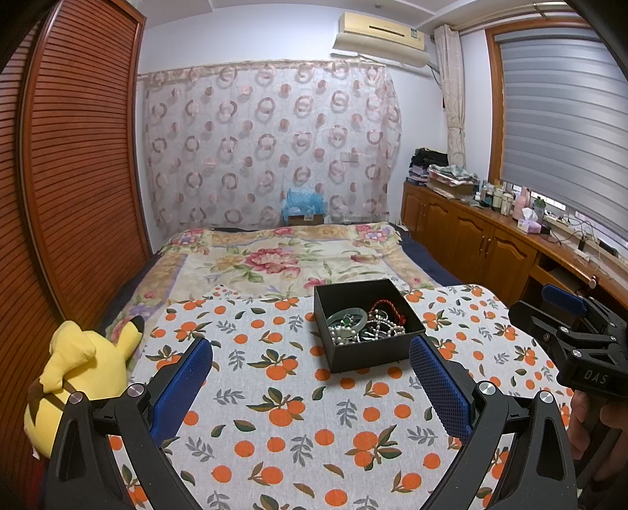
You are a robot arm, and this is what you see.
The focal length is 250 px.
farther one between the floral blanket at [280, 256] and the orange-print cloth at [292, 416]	The floral blanket
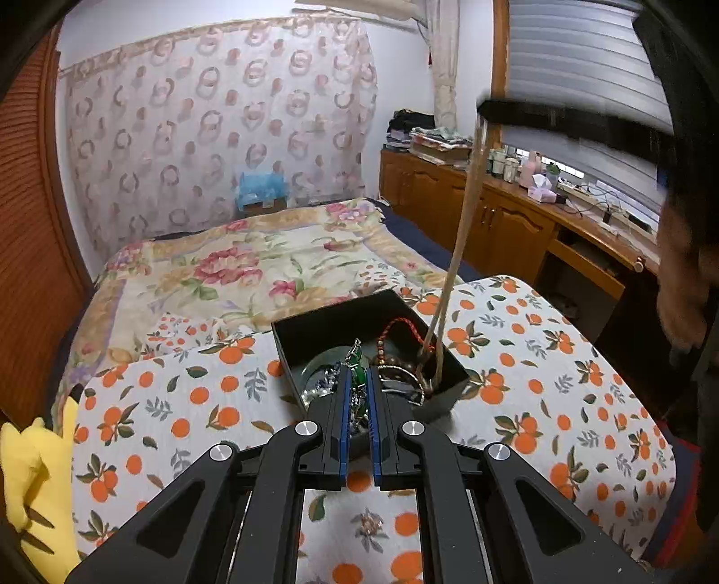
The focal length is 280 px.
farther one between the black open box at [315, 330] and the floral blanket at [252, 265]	The floral blanket
